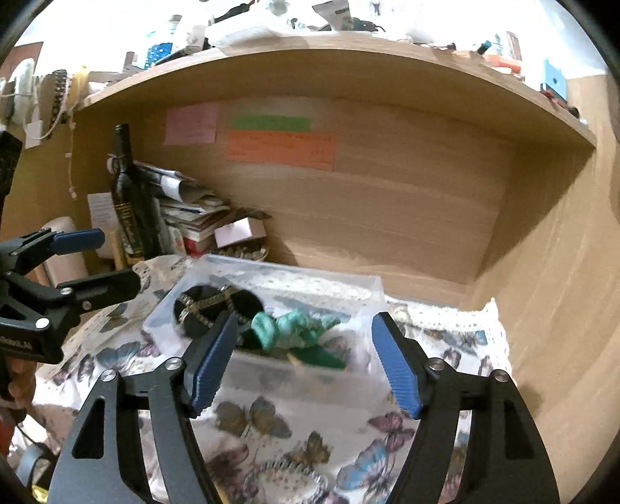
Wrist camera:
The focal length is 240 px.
Operator: So how far away from us is the bin seen at x=302, y=370 in this picture, in cm? Just the number.
Robot: 18.8
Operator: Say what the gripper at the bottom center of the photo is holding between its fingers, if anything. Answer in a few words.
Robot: Nothing
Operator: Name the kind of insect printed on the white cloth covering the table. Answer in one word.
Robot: Butterfly
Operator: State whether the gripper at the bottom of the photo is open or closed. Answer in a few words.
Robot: It is open
